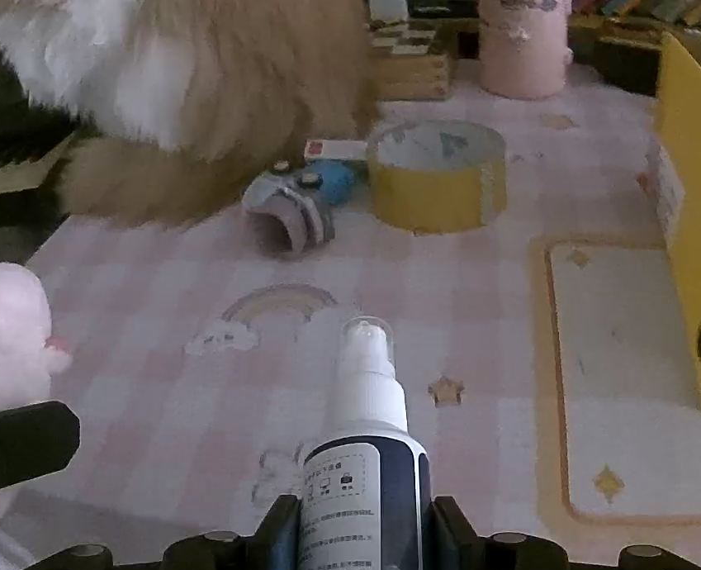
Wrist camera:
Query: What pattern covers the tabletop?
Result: It has a pink and white checked pattern with small drawings on it.
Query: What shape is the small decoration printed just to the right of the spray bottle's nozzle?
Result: It is shaped like a star.
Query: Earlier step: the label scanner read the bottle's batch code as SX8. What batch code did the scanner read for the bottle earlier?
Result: The scanner read the batch code as SX8.
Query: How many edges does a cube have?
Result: 12 edges
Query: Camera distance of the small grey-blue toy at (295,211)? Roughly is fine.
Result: 14 inches.
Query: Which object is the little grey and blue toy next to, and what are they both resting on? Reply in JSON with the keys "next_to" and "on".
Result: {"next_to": "roll of yellow tape", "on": "table"}
